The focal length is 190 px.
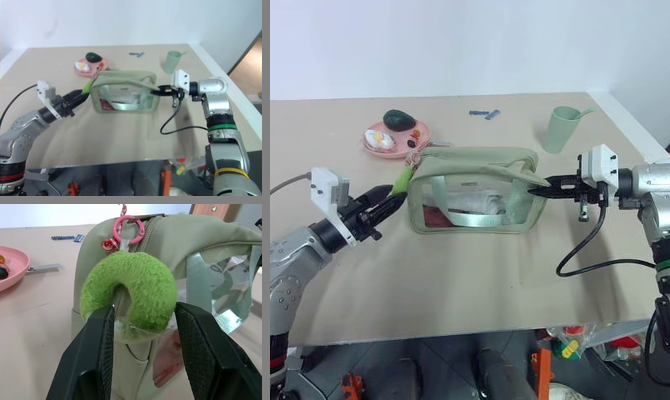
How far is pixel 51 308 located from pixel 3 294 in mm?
77

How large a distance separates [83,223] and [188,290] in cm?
66.3

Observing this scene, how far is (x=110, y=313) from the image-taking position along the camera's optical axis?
0.301 feet

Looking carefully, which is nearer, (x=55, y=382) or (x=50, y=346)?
(x=55, y=382)

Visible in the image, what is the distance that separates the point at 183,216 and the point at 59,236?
461 millimetres

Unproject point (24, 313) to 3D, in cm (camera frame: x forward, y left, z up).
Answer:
(25.5, 14.4, -1.5)

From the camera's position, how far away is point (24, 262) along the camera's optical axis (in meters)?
0.328

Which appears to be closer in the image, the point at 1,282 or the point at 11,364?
the point at 11,364

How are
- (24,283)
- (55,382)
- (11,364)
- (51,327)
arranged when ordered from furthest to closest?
1. (24,283)
2. (51,327)
3. (11,364)
4. (55,382)

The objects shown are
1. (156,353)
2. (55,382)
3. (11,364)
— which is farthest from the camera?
(11,364)

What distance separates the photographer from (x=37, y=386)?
0.585 feet

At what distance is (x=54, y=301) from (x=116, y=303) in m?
0.204

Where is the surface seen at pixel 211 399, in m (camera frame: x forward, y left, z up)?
(0.068, -0.029, -0.035)

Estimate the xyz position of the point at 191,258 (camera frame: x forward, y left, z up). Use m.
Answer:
(0.144, -0.046, 0.033)

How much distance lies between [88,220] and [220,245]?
2.139 ft

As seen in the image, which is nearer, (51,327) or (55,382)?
(55,382)

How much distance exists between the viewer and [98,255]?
0.150 meters

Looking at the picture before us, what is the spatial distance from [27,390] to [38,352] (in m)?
0.045

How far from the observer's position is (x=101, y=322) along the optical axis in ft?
0.259

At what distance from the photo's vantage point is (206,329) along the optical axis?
0.234 feet

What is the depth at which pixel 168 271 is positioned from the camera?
0.329 feet

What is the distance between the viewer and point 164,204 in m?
0.964

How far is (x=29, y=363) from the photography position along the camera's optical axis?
196 millimetres
